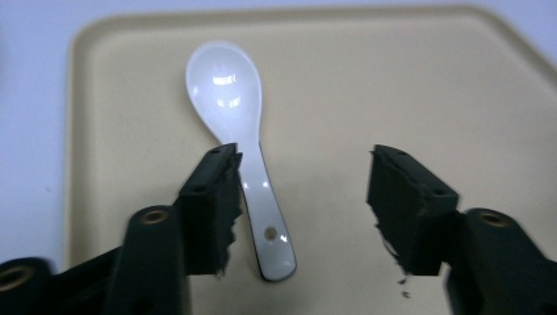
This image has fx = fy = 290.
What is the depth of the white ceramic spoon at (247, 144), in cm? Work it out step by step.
True size ≈ 13.4 cm
Opposite edges: (207, 43), (295, 263)
Size in pixels = √((295 - 207)² + (263 - 43)²) = 237 px
Depth = focal length · true size / size in pixels = 290 · 13.4 / 237 = 16.4 cm
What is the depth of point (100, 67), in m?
0.180
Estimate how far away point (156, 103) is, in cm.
17.3
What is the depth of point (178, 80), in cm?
18.5
